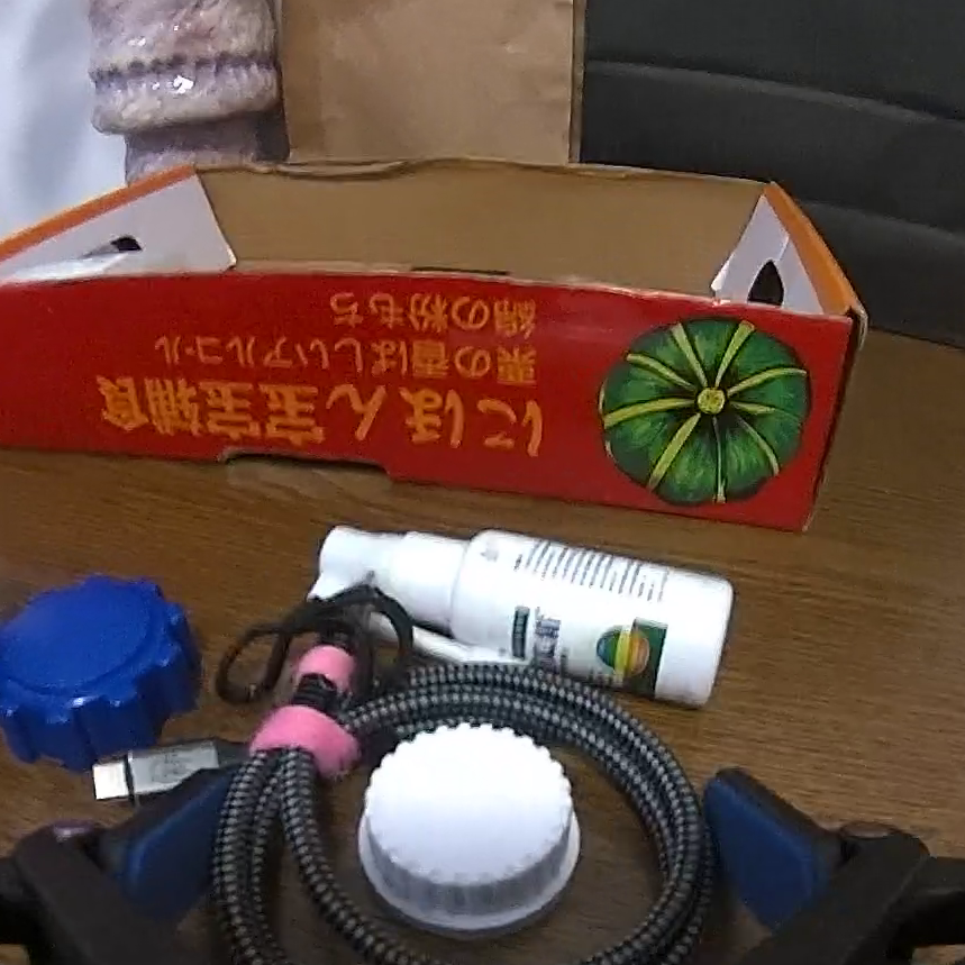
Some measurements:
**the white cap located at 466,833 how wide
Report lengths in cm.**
~3.9 cm

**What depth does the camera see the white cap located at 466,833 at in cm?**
~14.2 cm

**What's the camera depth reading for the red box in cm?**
~22.1 cm

